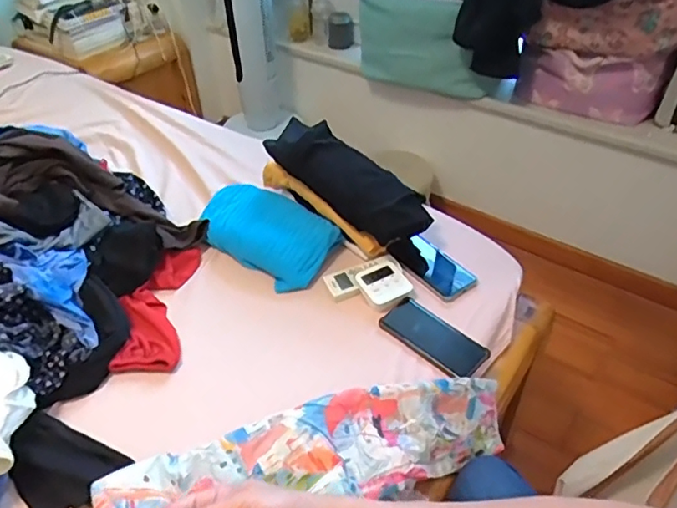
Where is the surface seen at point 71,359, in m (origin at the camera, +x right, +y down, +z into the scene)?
(-0.384, 0.152, 0.789)

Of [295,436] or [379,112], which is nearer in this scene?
[295,436]

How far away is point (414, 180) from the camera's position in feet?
6.117

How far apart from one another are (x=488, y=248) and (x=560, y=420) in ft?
1.787

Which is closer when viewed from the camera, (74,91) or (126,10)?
(74,91)

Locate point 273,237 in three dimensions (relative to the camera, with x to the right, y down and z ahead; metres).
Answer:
(-0.114, -0.029, 0.963)

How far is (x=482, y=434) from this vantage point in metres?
0.771

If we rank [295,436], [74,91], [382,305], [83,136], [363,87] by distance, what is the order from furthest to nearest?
[363,87]
[74,91]
[83,136]
[382,305]
[295,436]

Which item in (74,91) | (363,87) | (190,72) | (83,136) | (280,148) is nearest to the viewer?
(280,148)

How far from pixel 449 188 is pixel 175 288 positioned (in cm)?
117.2

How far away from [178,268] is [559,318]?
1054 mm

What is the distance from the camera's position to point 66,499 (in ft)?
2.195

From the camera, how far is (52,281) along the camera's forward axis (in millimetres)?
847

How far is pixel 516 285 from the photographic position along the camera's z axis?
934 mm

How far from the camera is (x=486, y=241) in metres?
1.004

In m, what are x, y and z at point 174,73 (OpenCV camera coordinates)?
(-0.600, -0.658, 2.004)

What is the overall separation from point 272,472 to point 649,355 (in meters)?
1.192

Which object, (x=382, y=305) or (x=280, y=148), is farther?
(x=280, y=148)

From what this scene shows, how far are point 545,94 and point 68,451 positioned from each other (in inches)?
55.33

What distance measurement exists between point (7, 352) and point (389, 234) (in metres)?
0.595

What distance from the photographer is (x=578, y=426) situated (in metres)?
1.253

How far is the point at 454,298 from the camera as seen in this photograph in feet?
2.924

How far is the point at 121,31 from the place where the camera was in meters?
1.924
